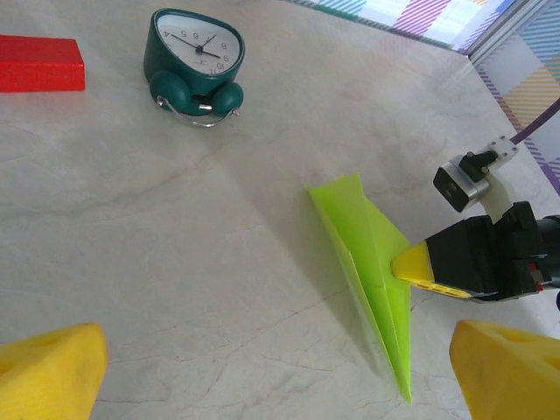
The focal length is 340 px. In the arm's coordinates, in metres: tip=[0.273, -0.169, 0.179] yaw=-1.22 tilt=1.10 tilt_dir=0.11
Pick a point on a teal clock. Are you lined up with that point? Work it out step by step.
Teal clock: pixel (195, 52)
Going straight down, the gripper lands at: (167, 397)
Gap right in the image ~ -0.031 m (as if seen from straight overhead; perspective puts the point's pixel right of the landing spot)
Gap up in the image ~ 0.264 m
Image right, in the arm's axes = (cos(yaw), sin(yaw)) = (cos(-1.22), sin(-1.22)) = (0.344, -0.939)
Image up, in the arm's axes = (-sin(yaw), cos(yaw)) = (0.939, 0.344)
Move = gap right * image right + gap up * image up = -0.031 * (0.344, -0.939) + 0.264 * (0.939, 0.344) = (0.237, 0.120) m
Target = tip + move = (0.273, -0.169) + (0.237, 0.120) = (0.510, -0.049) m
Distance to move = sqrt(0.237**2 + 0.120**2) = 0.266 m
Lined up (within 0.02 m)? 0.266 >= 0.02, so no
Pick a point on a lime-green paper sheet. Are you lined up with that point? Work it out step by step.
Lime-green paper sheet: pixel (366, 240)
Going straight down, the gripper lands at: (167, 397)
Gap right in the image ~ 0.145 m
Gap up in the image ~ 0.125 m
Image right, in the arm's axes = (cos(yaw), sin(yaw)) = (cos(-1.22), sin(-1.22)) = (0.344, -0.939)
Image up, in the arm's axes = (-sin(yaw), cos(yaw)) = (0.939, 0.344)
Move = gap right * image right + gap up * image up = 0.145 * (0.344, -0.939) + 0.125 * (0.939, 0.344) = (0.167, -0.093) m
Target = tip + move = (0.273, -0.169) + (0.167, -0.093) = (0.440, -0.262) m
Distance to move = sqrt(0.167**2 + (-0.093)**2) = 0.191 m
Lined up (within 0.02 m)? 0.191 >= 0.02, so no
